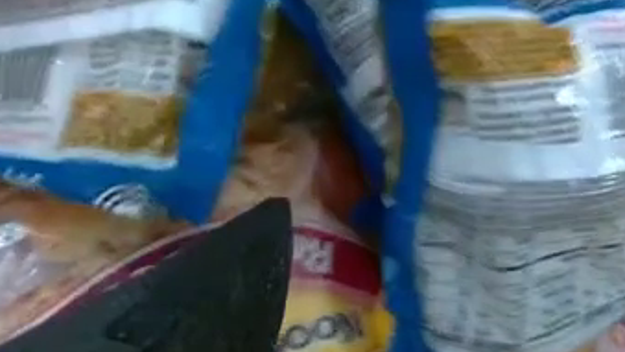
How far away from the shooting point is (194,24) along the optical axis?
161 mm

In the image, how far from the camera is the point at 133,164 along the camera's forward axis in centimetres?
15.4

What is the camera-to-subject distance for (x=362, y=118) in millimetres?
166

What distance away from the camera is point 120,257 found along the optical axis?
157 mm

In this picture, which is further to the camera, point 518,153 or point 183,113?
point 183,113

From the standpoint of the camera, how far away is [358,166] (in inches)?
7.12

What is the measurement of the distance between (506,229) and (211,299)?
87 millimetres

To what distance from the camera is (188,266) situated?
8.2cm

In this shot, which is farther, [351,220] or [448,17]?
[351,220]

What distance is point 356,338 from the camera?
0.162 m

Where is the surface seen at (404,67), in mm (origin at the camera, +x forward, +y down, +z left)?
(145, -27, -23)

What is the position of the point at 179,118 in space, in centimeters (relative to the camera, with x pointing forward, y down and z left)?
(15.5, -1.5, 3.2)

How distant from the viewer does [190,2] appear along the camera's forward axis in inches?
6.42

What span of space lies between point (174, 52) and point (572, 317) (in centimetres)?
12.5

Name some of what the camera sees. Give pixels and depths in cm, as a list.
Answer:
- blue-white packet (552, 170): 13.2 cm

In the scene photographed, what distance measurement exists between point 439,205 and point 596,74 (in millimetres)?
50

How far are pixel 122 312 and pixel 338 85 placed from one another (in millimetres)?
114
